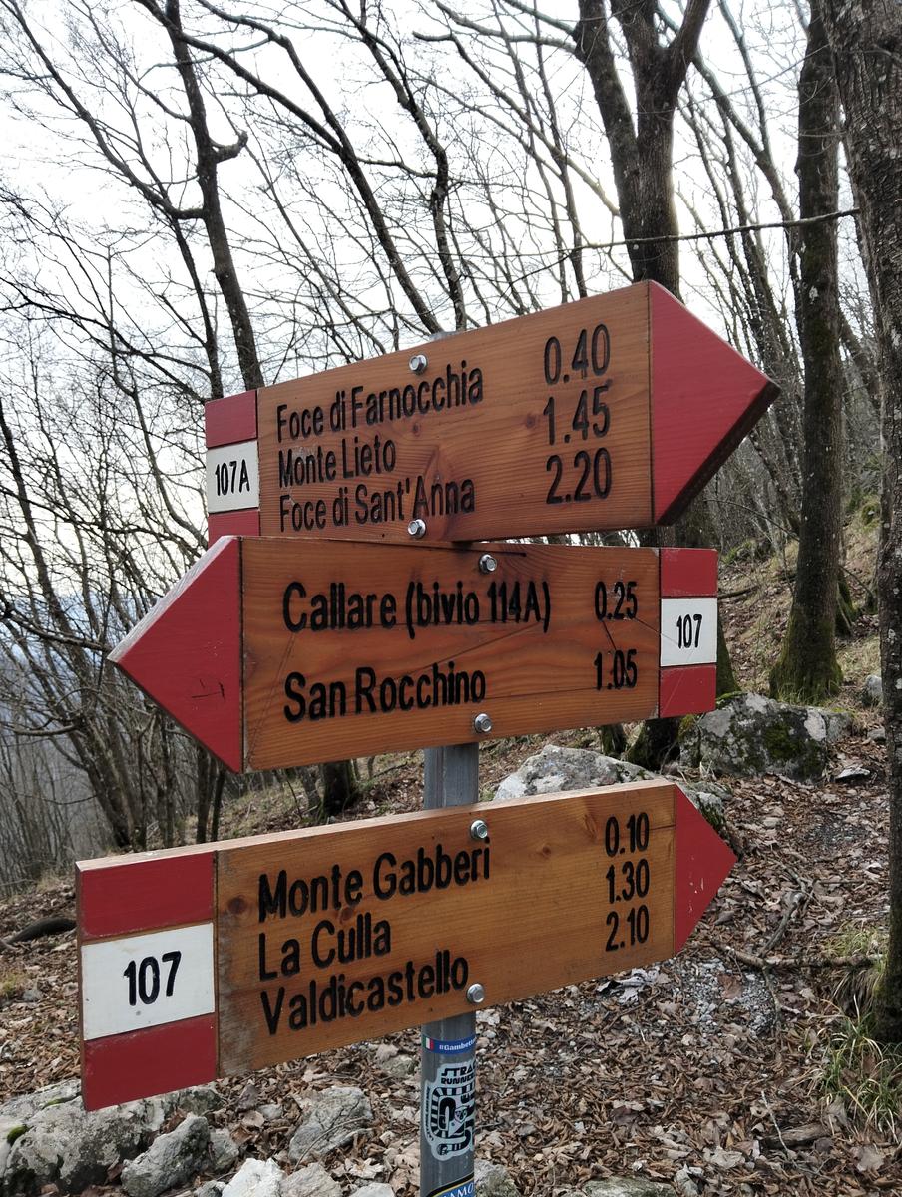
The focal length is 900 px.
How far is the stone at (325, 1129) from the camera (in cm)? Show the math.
Endpoints: (288, 1157), (365, 1094)
Real span ≈ 27.5 cm
Span in pixels = √((365 - 288)² + (1157 - 1094)²) = 99 px
Depth = focal length × real span / span in pixels = 900 × 27.5 / 99 = 250.0 cm
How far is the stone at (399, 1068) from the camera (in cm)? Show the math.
Endpoints: (378, 1068), (415, 1068)
Real span ≈ 11.2 cm
Span in pixels = 415 - 378 = 37 px
Depth = focal length × real span / span in pixels = 900 × 11.2 / 37 = 272.4 cm
